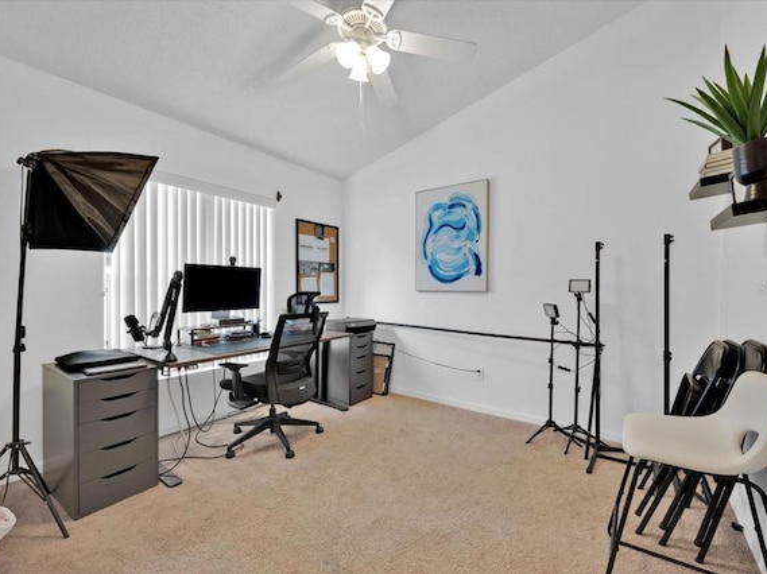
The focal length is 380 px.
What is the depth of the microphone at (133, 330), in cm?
254.7
